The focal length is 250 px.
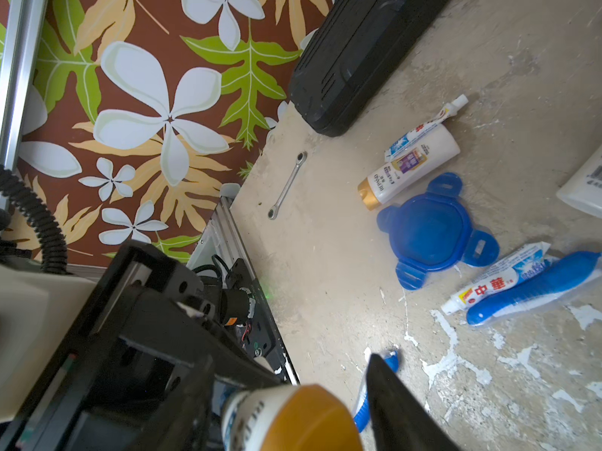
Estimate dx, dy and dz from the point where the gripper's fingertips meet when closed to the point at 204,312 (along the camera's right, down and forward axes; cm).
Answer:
(-5.7, 0.1, 6.3)

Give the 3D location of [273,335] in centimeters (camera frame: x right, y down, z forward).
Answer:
(-5.0, 18.2, 44.8)

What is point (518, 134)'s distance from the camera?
26.4cm

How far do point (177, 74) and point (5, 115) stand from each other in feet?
0.89

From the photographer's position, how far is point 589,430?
0.660ft

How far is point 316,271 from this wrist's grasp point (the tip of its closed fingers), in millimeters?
317

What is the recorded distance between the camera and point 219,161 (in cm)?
62.3

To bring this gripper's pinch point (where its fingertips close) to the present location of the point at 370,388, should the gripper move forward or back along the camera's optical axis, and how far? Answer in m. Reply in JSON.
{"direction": "back", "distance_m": 0.017}

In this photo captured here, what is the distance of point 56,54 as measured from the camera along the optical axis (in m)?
0.38

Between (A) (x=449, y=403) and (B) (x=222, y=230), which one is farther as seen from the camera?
(B) (x=222, y=230)

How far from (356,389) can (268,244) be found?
43.4 cm

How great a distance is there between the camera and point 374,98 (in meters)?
0.39

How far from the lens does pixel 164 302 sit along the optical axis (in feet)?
0.36

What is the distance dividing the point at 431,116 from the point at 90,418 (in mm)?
390

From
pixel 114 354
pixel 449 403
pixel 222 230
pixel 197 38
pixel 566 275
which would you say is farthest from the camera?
pixel 222 230

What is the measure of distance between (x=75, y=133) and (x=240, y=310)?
0.43 metres

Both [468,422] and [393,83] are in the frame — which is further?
[393,83]

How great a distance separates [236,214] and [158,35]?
354mm

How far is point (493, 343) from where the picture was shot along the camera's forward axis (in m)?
0.25

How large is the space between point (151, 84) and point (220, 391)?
0.55 metres

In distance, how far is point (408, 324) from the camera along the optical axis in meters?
0.30

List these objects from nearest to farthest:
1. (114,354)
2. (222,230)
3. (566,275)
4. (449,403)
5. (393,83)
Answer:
(114,354), (566,275), (449,403), (393,83), (222,230)

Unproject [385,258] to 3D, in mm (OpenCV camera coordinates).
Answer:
(108, 40, 336)

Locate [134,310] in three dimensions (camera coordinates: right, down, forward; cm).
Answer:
(-7.3, 3.5, 10.7)

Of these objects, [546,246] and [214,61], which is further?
[214,61]

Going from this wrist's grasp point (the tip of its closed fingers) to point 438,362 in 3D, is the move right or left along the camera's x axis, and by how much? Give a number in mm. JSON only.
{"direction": "right", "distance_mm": 147}

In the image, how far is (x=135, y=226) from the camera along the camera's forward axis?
612 mm
